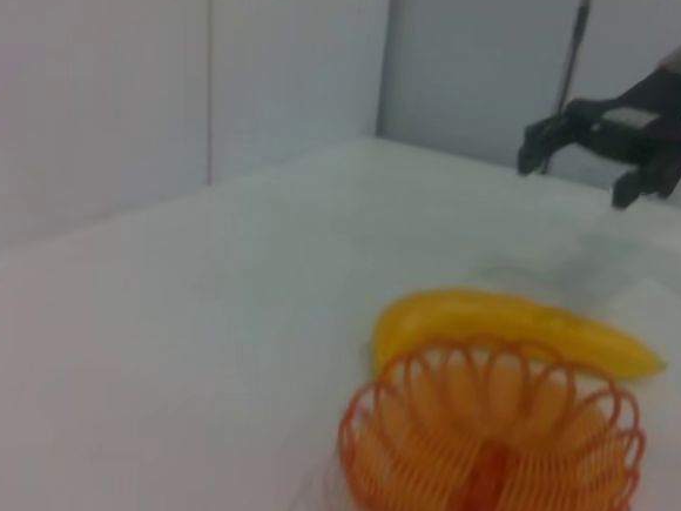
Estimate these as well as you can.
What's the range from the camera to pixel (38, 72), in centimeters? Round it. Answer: Approx. 55 cm.
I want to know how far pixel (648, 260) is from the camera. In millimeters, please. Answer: Approx. 702 mm.
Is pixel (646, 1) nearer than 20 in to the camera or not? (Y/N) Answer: N.
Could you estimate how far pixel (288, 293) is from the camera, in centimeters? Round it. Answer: Approx. 56 cm.
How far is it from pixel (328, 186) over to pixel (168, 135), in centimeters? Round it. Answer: Approx. 20 cm.
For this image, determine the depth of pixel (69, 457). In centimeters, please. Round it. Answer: Approx. 37 cm.
